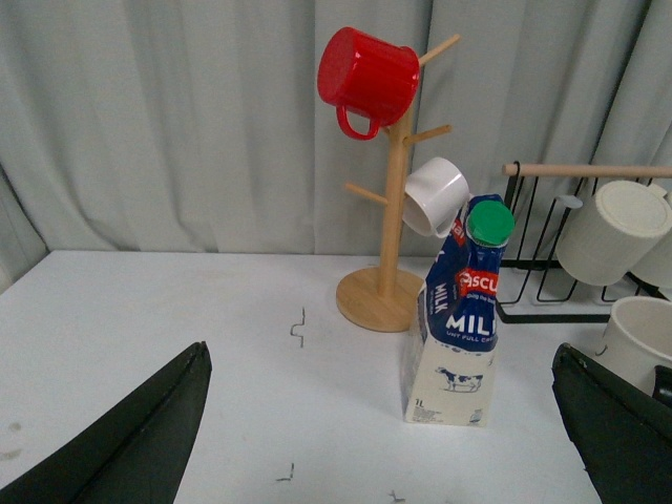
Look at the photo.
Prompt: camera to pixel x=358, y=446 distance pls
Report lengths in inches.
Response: 14.3 inches

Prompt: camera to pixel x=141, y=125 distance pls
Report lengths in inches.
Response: 19.6 inches

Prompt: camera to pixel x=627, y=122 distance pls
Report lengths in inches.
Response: 19.6 inches

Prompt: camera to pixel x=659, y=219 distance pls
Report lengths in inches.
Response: 16.3 inches

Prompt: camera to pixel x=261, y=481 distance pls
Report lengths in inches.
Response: 13.2 inches

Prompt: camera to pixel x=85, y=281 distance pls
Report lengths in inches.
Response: 22.5 inches

